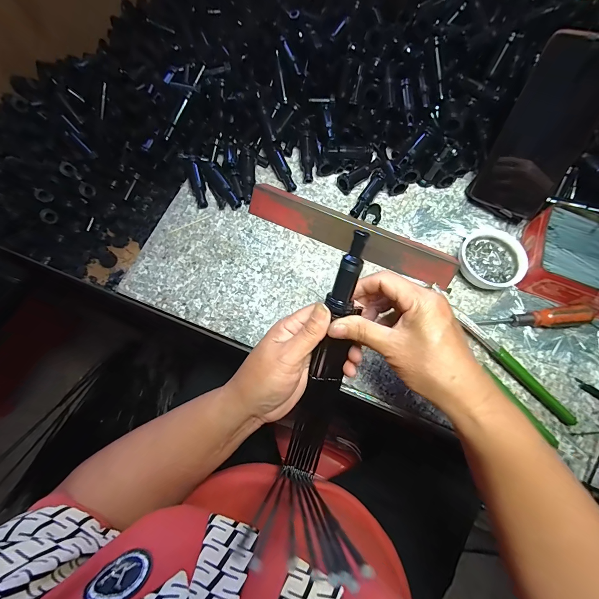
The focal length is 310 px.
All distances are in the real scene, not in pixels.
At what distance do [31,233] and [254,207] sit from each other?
284 millimetres

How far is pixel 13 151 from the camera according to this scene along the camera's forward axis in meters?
0.396

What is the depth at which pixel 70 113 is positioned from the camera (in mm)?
408

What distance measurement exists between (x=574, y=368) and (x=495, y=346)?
98 millimetres

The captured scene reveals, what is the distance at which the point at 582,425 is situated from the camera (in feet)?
1.074

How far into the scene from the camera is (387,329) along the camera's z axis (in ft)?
0.815

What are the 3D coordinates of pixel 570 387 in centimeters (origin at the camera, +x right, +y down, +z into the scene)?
(29.6, 9.7, 34.0)

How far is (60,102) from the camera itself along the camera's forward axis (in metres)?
0.407

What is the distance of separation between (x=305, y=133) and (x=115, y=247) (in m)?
0.295

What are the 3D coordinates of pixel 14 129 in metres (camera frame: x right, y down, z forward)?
(-0.371, -0.221, 0.405)

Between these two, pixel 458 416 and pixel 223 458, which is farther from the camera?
pixel 223 458

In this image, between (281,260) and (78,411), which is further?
(78,411)

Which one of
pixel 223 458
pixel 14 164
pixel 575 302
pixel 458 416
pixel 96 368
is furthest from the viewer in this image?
pixel 96 368

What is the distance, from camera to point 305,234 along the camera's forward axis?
0.394 meters

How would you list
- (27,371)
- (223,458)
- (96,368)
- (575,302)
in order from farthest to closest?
(96,368), (27,371), (575,302), (223,458)

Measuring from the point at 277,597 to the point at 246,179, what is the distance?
16.13 inches

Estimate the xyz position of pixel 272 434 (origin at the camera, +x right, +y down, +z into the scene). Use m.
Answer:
(-0.046, 0.228, 0.526)

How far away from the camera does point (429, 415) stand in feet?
1.066

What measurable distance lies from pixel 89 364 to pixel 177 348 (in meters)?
0.362

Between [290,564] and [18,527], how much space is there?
0.207 meters

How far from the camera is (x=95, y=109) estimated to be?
415 millimetres

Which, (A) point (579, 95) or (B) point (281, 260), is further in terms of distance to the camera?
(A) point (579, 95)

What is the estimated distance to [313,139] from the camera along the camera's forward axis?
42.5 centimetres
